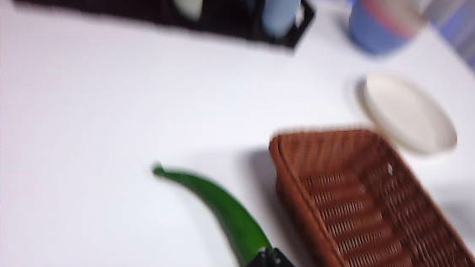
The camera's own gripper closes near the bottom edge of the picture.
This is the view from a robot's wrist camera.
Estimate the distance between the camera and the basket at pixel [393, 261]. Give it in inches. Tell me briefly. -> Estimated at 17.3 inches.
what sideways move puts the gripper in line with the basket at pixel [393, 261]? Give it in inches. Answer in a sentence. -> It comes to 5.6 inches to the right.
